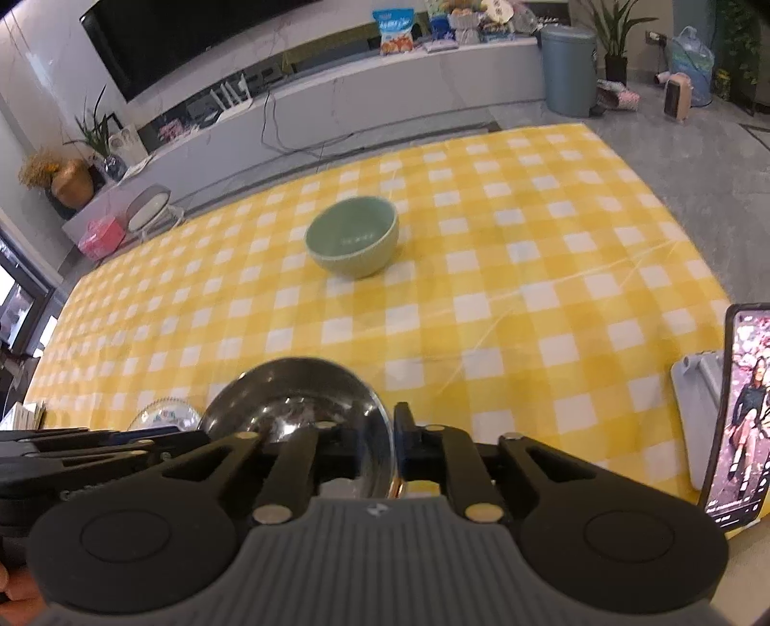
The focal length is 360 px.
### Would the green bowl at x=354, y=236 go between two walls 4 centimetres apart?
No.

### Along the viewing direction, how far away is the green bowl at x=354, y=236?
About 15.7 inches.

